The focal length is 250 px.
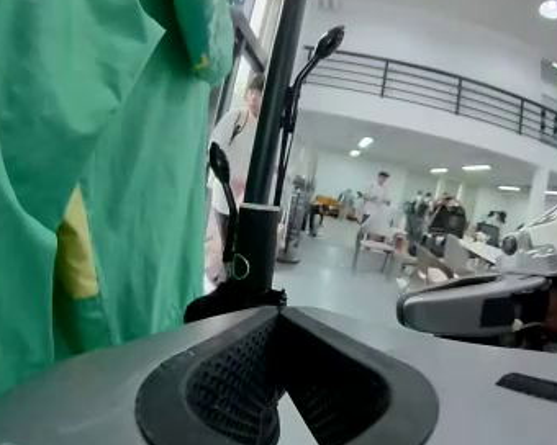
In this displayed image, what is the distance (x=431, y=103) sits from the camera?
384.4cm

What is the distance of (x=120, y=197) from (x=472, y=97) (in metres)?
5.617

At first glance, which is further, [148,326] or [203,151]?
[203,151]

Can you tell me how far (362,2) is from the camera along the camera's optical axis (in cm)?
355.8

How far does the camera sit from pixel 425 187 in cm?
438.5

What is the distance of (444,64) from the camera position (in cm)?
354.0

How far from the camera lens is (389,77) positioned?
3880mm

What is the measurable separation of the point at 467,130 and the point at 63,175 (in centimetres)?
543.0

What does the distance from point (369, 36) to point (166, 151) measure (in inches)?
203.42

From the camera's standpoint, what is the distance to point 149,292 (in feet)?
0.884

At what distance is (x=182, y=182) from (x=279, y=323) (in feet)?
0.897

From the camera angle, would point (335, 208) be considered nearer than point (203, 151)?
No

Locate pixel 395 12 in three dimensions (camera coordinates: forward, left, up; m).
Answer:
(3.477, -2.318, 3.946)

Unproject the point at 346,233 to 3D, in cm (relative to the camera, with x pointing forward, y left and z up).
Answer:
(436.9, -121.2, -20.3)

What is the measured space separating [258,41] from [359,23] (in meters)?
2.583

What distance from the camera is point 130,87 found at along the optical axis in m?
0.104

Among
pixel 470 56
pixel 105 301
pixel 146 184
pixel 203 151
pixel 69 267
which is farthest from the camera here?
pixel 470 56

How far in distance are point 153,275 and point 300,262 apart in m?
3.262

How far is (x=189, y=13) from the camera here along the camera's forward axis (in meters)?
0.176

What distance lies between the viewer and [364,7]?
3581 millimetres

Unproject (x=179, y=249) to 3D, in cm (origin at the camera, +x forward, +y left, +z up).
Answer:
(37.4, 15.5, -4.5)

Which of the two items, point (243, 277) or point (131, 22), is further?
point (243, 277)

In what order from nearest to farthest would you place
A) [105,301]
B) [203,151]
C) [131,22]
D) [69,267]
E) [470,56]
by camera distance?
[131,22], [69,267], [105,301], [203,151], [470,56]
